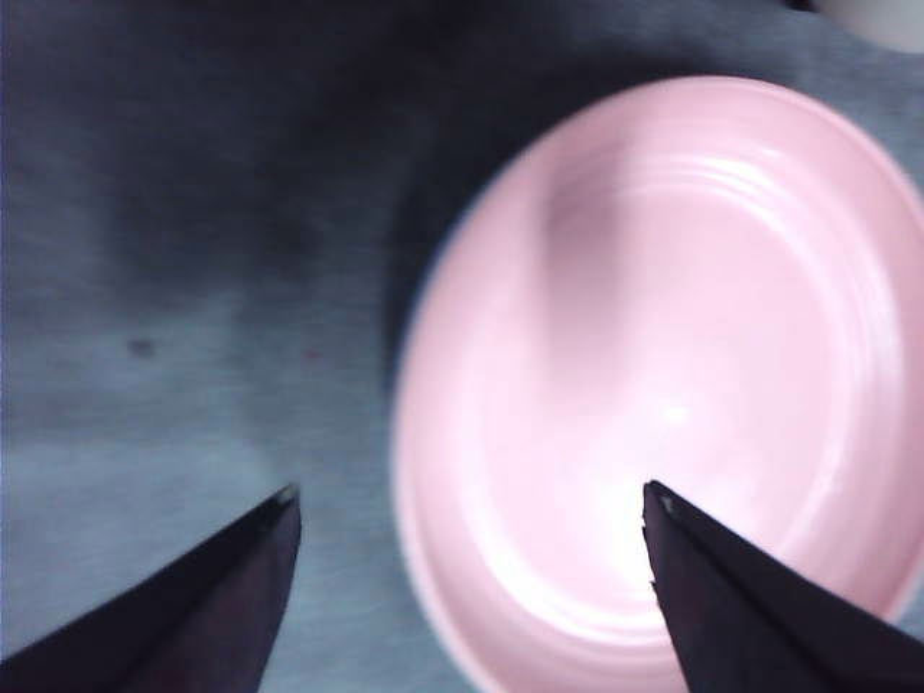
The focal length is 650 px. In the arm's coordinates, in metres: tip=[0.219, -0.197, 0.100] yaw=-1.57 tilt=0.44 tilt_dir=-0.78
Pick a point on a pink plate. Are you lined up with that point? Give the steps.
Pink plate: pixel (679, 296)
Spot straight below the gripper: (394, 434)
Offset right in the image ≈ 0.094 m
Offset up in the image ≈ 0.041 m
Image right, in the arm's axes = (cos(yaw), sin(yaw)) = (cos(-1.57), sin(-1.57)) = (0.001, -1.000)
Image up, in the arm's axes = (-sin(yaw), cos(yaw)) = (1.000, 0.001)
Move = offset right × image right + offset up × image up = 0.094 × (0.001, -1.000) + 0.041 × (1.000, 0.001) = (0.041, -0.094) m
Goal = tip + move = (0.219, -0.197) + (0.041, -0.094) = (0.260, -0.291) m
Length of the move = √(0.041² + (-0.094)²) = 0.103 m
Lined up (within 0.02 m)? 0.103 ≥ 0.02, so no
